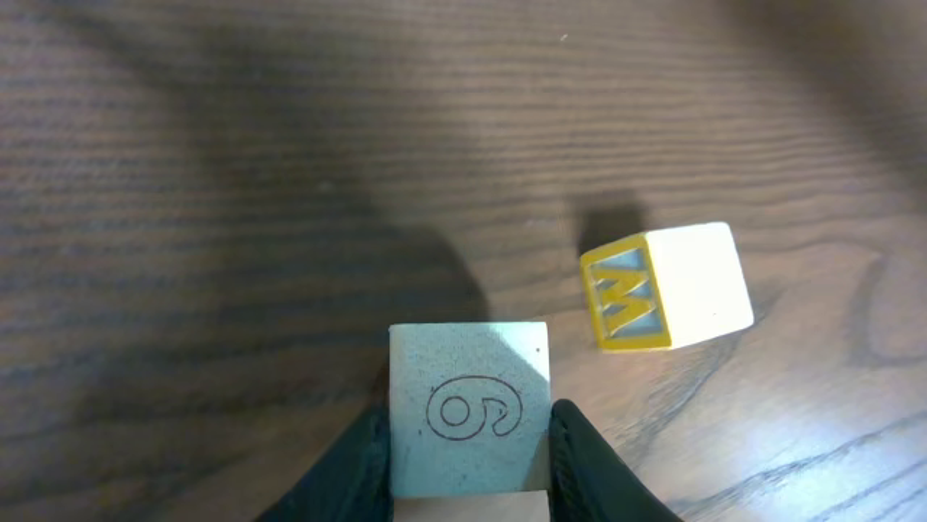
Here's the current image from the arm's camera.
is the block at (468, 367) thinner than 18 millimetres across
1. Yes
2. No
2.
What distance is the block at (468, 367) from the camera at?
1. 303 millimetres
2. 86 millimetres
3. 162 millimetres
2.
